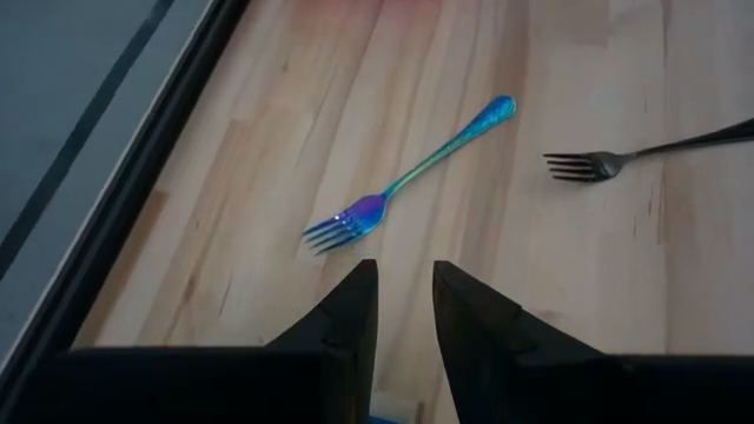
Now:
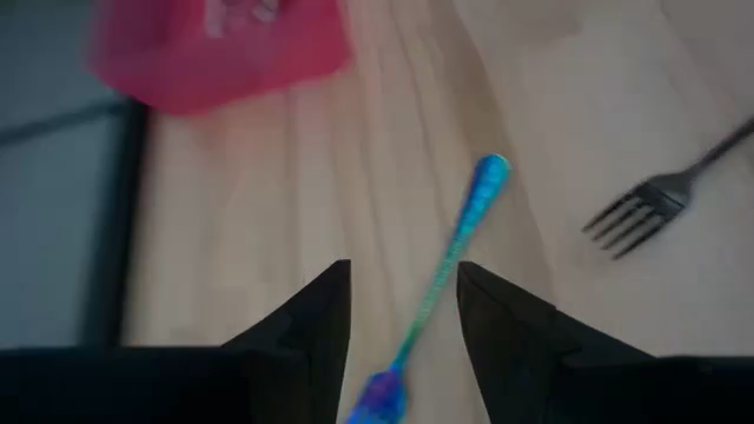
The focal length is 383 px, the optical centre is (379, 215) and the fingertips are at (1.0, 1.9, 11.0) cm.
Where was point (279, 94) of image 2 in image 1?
[372, 8]
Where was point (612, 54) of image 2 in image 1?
[618, 67]
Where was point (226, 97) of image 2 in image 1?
out of view
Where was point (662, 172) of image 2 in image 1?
[608, 150]
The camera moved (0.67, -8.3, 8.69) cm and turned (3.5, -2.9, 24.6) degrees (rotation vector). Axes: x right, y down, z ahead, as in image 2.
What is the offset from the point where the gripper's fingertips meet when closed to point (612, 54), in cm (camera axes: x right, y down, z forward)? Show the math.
Same point in image 1: (618, 67)
Lens distortion: small
Without the rotation = (618, 67) rotated by (-3.5, 2.9, -24.6) degrees = (558, 0)
Disparity in x = 558 − 612 = -54 px
Pixels from centre = 558 − 379 = 179 px
Depth = (focal length × move right − pixels from centre × move ahead) / disparity = (383 × 0.67 − 179 × 8.69) / (-54) = (256.61 − 1555.51) / (-54) = -1298.9 / (-54) = 24.1 cm
Right of the camera ≈ 14.8 cm
Down from the camera ≈ -10.3 cm
Offset = (right, down, depth) − fingertips = (14.8, -10.3, 24.1) − (1.0, 1.9, 11.0) = (13.8, -12.2, 13.1) cm
Would the fingertips close on that exact spot? no
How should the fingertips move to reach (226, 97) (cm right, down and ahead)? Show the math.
Same point in image 1: out of view, so can't triangulate
Estimated depth ≈ 29.9 cm
Right of the camera = (x − centre x) × depth / focal length = (226 − 379) × 29.9 / 383 = -11.9 cm
Down from the camera = (y − centre y) × depth / focal length = (97 − 215) × 29.9 / 383 = -9.2 cm
Offset = (right, down, depth) − fingertips = (-11.9, -9.2, 29.9) − (1.0, 1.9, 11.0) = (-12.9, -11.1, 18.9) cm
Would the fingertips close on that exact spot? no
